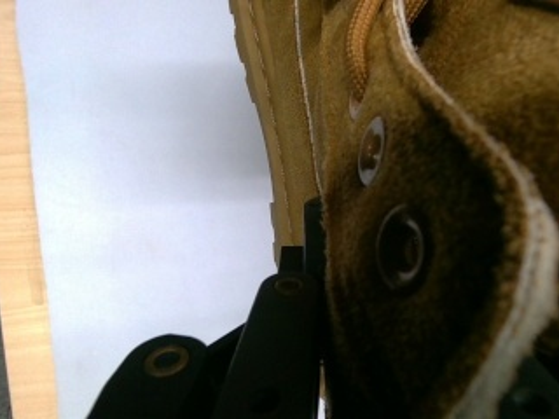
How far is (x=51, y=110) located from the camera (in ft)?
1.139

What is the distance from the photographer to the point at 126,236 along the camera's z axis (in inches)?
14.20

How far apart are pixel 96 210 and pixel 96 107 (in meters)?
0.092

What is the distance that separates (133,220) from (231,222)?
0.088m

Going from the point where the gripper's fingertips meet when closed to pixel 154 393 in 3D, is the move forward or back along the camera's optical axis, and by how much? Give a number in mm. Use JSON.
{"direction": "back", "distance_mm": 53}

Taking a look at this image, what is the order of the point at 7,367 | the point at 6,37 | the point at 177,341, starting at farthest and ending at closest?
1. the point at 7,367
2. the point at 6,37
3. the point at 177,341

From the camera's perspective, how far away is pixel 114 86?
34.9cm

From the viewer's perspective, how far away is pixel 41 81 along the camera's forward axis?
1.133 feet

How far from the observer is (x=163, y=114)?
0.354 m

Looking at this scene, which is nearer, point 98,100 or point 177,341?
point 177,341

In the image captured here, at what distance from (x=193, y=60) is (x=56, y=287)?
0.790 ft

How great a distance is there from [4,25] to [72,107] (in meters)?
0.088

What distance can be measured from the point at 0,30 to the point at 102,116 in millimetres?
109

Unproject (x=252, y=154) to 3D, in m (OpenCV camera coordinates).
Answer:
(-0.025, -0.052, 0.366)

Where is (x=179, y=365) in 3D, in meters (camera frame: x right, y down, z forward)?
(-0.017, 0.026, 0.065)

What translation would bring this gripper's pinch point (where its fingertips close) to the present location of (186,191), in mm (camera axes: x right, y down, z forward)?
(-106, -25, 249)

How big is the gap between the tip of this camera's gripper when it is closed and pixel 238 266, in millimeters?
272

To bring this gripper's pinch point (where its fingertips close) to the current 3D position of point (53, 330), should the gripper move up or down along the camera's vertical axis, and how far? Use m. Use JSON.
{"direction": "down", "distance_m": 0.104}

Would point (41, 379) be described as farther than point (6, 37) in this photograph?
Yes

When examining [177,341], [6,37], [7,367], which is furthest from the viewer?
[7,367]

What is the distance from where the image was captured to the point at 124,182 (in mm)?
356

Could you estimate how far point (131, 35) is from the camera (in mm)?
346

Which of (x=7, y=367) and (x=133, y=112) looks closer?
(x=133, y=112)

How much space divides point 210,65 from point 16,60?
166 mm

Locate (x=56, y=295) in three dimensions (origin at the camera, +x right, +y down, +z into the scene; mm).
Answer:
(-201, 79, 362)

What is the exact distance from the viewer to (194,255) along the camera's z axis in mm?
368

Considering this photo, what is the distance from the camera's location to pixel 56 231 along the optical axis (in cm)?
35.6
